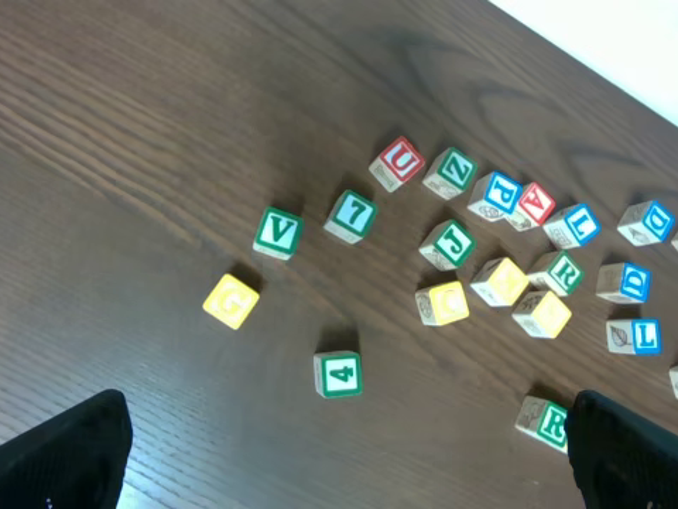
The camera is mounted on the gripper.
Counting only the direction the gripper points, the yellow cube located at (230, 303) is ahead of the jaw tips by 21 centimetres.
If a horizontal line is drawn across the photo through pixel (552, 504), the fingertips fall above it.
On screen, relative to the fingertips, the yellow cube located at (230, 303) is higher.
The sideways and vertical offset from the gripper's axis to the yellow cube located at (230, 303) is 8 centimetres left and 11 centimetres down.
